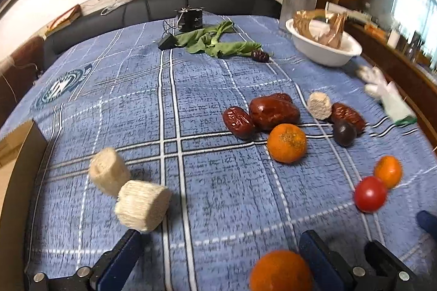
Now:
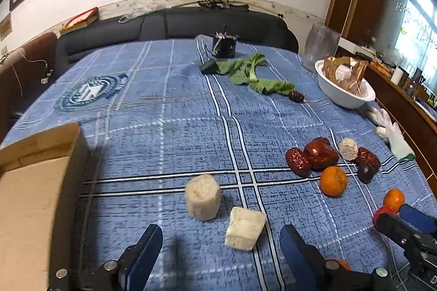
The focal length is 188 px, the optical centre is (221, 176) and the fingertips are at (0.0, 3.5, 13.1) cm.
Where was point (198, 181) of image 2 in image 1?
[99, 156]
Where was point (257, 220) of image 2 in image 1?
[146, 196]
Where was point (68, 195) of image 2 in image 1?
[22, 184]
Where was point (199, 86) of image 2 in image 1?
[152, 61]
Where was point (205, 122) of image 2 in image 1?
[139, 96]
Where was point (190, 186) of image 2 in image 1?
[93, 162]
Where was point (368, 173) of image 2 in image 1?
[346, 134]
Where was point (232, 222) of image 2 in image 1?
[120, 198]
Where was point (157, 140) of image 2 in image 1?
[97, 122]
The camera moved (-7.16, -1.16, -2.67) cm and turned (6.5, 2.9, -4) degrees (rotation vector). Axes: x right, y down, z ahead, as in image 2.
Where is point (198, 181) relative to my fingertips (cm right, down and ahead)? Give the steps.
Same point in image 1: (99, 156)
Lens distortion: too large to triangulate
Depth by eye ≈ 13.3 cm
Right of the camera = (x - centre x) * depth / focal length = (198 - 221) * 13.3 / 188 = -1.6 cm
Down from the camera = (y - centre y) * depth / focal length = (181 - 176) * 13.3 / 188 = 0.4 cm
Offset = (right, down, depth) - fingertips = (-1.6, 0.4, 13.3) - (0.0, 3.5, 13.1) = (-1.6, -3.1, 0.2) cm
Would closing now pinch that exact spot? no
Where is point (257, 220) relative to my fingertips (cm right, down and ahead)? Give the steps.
Same point in image 1: (146, 196)
Lens distortion: small
Without the rotation = (146, 196) rotated by (-6.5, -2.9, 4) degrees = (131, 213)
Parallax in x = 131 - 257 = -126 px
Pixels from centre = 131 - 221 = -90 px
Depth = (focal length * move right - pixels from centre * move ahead) / parallax = (188 * (-7.16) - (-90) * (-2.67)) / (-126) = (-1346.08 - 240.3) / (-126) = -1586.38 / (-126) = 12.6 cm
Right of the camera ≈ 2.5 cm
Down from the camera ≈ 3.1 cm
Offset = (right, down, depth) - fingertips = (2.5, 3.1, 12.6) - (0.0, 3.5, 13.1) = (2.5, -0.4, -0.5) cm
Would closing now pinch that exact spot? maybe
